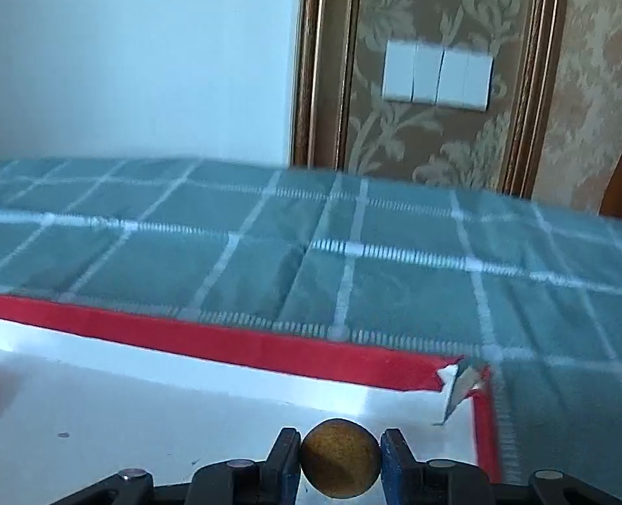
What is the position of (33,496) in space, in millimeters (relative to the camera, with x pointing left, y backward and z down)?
(116, -159, 94)

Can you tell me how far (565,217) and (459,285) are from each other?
0.223 metres

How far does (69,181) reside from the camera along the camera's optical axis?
1.587ft

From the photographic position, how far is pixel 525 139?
0.766 m

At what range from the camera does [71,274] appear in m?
0.319

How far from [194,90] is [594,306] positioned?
66.7 cm

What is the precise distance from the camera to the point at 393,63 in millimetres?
687

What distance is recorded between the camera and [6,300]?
0.752 ft

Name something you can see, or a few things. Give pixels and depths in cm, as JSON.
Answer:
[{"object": "red tray", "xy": [187, 340], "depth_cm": 21.5}, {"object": "small round brown fruit", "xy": [341, 467], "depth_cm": 11.5}]

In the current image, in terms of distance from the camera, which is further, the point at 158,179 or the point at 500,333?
the point at 158,179

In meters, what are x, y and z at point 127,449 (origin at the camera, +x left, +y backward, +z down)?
(0.079, -0.185, 0.081)

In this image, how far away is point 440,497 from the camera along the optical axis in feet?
0.278

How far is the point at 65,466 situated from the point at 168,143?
27.16 inches

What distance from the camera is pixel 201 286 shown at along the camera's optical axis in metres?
0.311

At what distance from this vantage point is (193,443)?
19.1 cm

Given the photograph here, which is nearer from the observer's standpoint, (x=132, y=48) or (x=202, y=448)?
(x=202, y=448)

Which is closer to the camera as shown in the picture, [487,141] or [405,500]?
[405,500]

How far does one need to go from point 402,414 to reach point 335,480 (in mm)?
97
